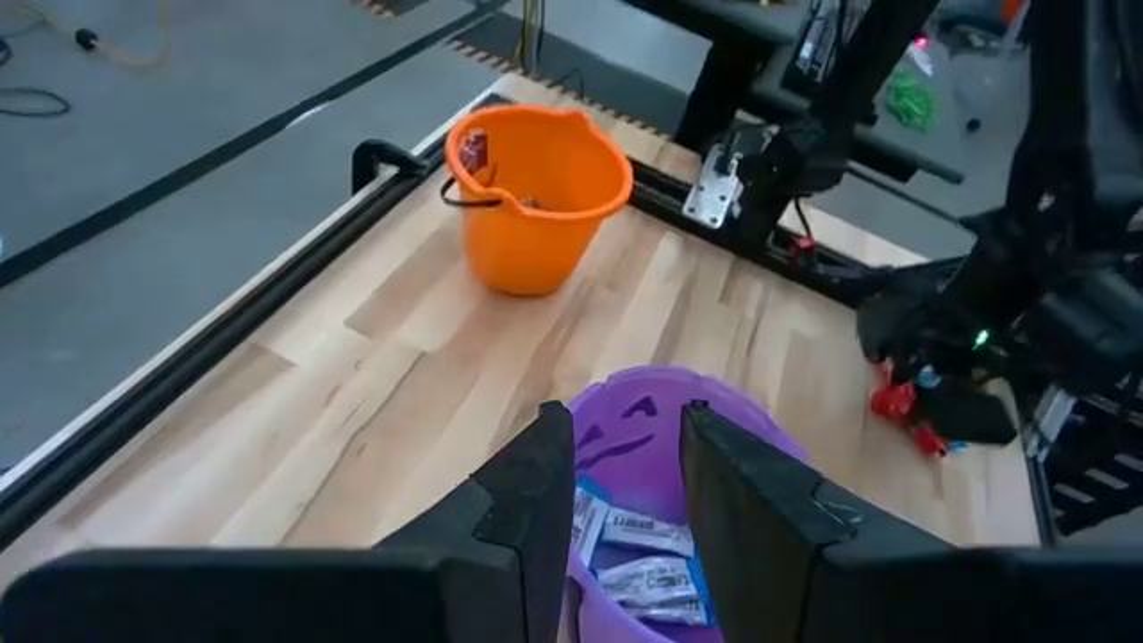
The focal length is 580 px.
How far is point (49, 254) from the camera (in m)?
1.467
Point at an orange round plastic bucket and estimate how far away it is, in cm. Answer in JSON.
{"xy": [542, 170], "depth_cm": 60.3}
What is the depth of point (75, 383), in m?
1.273
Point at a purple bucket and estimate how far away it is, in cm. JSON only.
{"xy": [629, 408], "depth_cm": 41.3}
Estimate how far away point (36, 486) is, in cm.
36.8
